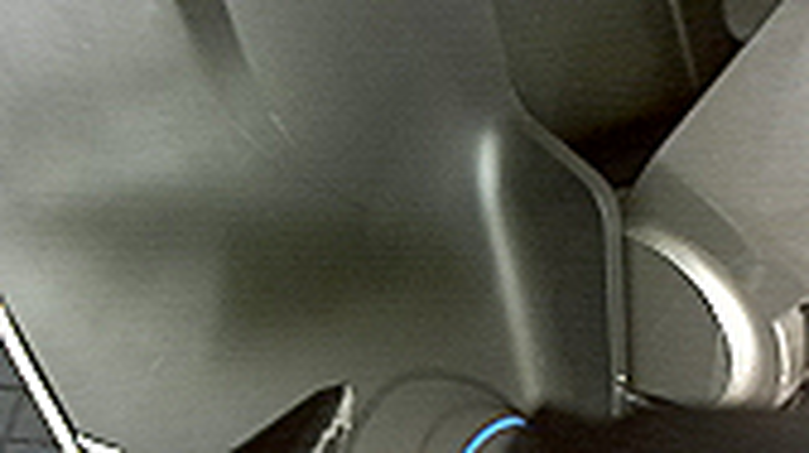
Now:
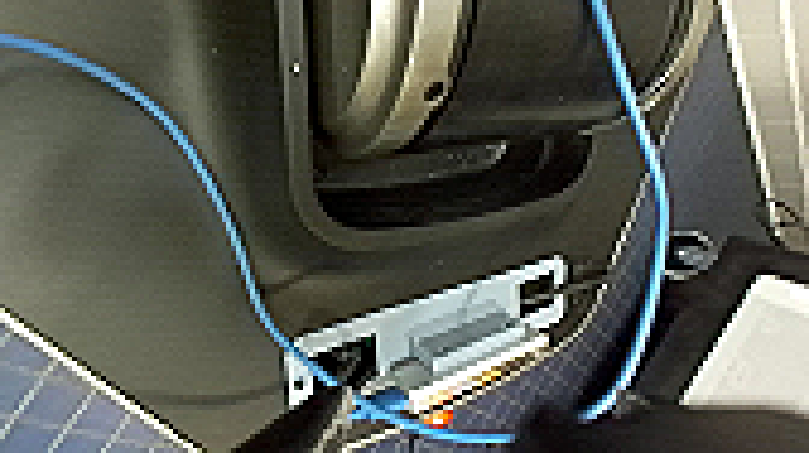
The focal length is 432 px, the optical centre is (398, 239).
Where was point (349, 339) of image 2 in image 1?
out of view
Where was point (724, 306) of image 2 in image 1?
out of view
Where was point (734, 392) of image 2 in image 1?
out of view
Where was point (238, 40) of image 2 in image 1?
[562, 354]
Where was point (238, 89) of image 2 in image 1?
[562, 383]
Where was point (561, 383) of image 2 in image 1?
hidden
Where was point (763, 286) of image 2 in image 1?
out of view
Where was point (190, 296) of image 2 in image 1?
out of view
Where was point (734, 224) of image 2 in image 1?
out of view
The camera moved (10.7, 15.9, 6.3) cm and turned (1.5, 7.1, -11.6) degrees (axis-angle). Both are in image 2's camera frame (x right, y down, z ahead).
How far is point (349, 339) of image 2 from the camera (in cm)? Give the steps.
Same point in image 1: out of view, so can't triangulate
Depth ≈ 23.5 cm
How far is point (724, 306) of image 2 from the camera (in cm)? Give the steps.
Same point in image 1: out of view, so can't triangulate
Depth ≈ 89.0 cm
